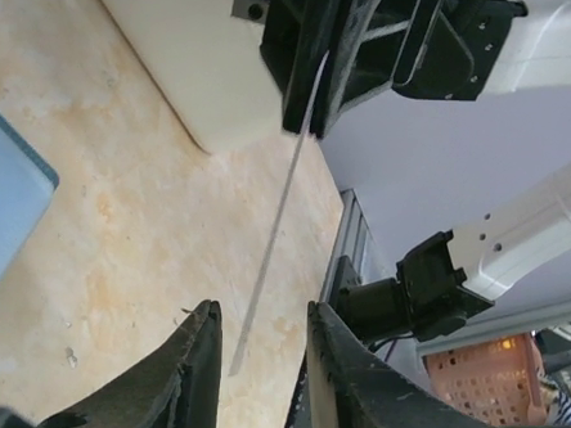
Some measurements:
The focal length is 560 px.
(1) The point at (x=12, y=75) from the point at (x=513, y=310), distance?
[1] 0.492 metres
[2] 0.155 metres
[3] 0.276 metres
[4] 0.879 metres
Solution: 4
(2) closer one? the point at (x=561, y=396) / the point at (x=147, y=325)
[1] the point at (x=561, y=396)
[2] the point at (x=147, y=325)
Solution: 2
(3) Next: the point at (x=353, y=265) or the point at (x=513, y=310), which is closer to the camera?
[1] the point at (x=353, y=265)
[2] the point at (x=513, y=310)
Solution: 1
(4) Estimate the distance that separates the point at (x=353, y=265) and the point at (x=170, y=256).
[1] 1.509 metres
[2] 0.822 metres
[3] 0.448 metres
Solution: 3
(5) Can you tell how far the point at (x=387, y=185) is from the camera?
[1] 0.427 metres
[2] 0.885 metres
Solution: 2
